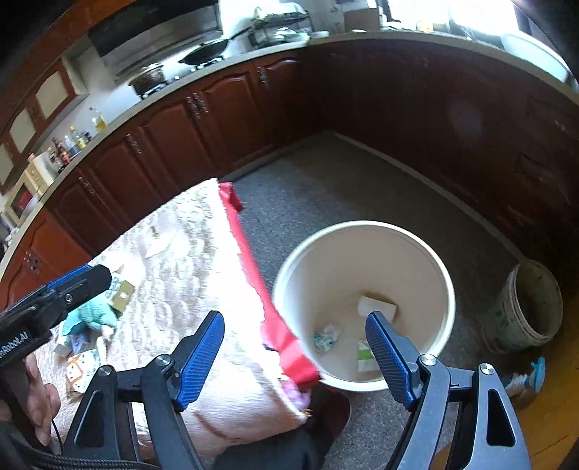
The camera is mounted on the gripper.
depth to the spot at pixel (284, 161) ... 147.8 centimetres.
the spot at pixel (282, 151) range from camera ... 147.9 centimetres.
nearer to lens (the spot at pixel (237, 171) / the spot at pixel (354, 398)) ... The spot at pixel (354, 398).
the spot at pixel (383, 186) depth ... 108.9 centimetres.
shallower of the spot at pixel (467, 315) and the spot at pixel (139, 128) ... The spot at pixel (467, 315).
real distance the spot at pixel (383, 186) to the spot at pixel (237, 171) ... 94.6 centimetres.
